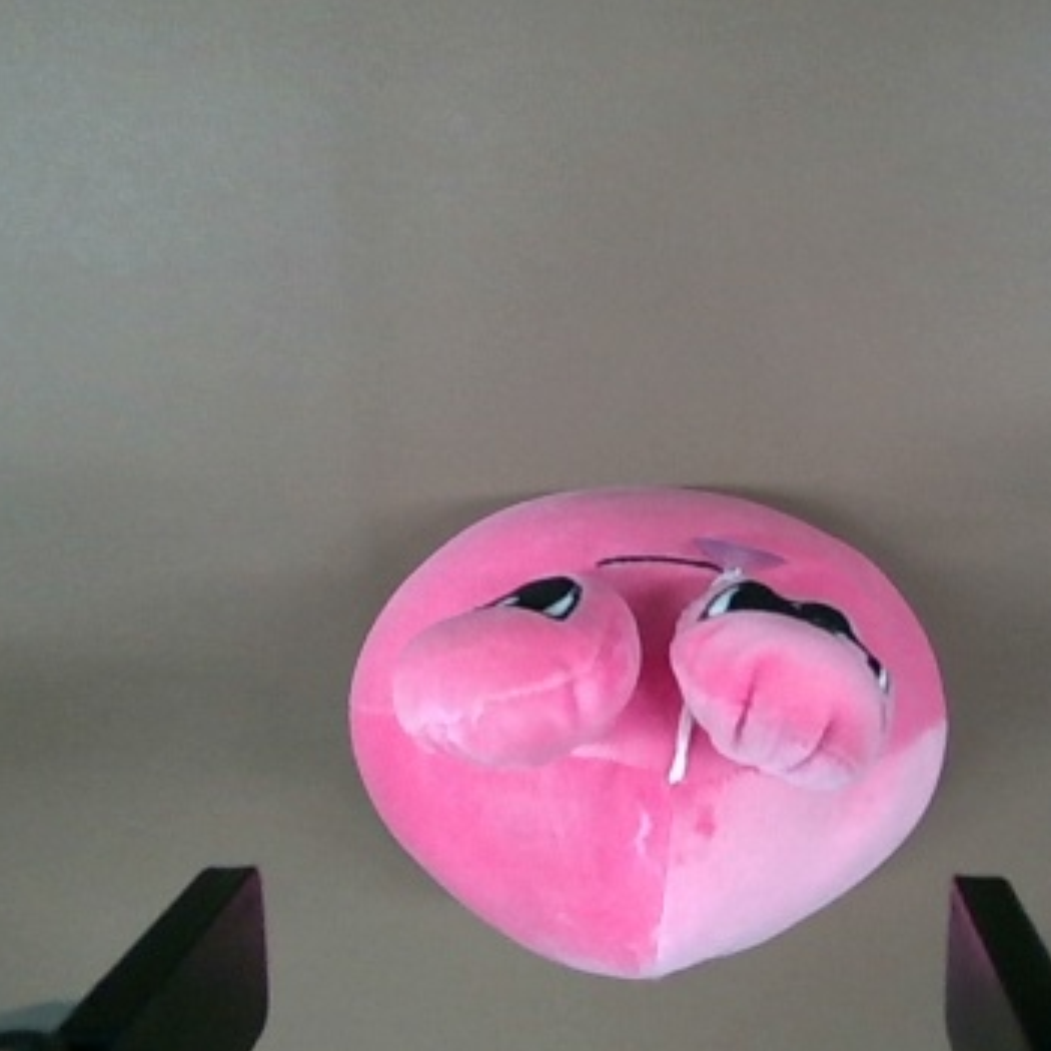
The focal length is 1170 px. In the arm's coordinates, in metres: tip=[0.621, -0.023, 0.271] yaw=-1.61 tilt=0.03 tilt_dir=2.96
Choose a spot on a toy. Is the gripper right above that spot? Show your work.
Toy: pixel (650, 716)
Where the gripper would land: (648, 649)
Error right in the image: about 0.000 m
Error up in the image: about -0.017 m
Image right, in the arm's axes = (cos(yaw), sin(yaw)) = (cos(-1.61), sin(-1.61)) = (-0.039, -0.999)
Image up, in the arm's axes = (-sin(yaw), cos(yaw)) = (0.999, -0.039)
Move = error right * image right + error up * image up = 0.000 * (-0.039, -0.999) + (-0.017) * (0.999, -0.039) = (-0.017, 0.001) m
New position = tip + move = (0.621, -0.023) + (-0.017, 0.001) = (0.604, -0.022) m
Length of the move = sqrt((-0.017)^2 + 0.001^2) = 0.017 m
Lined up (within 0.02 m)? 0.017 < 0.02, so yes
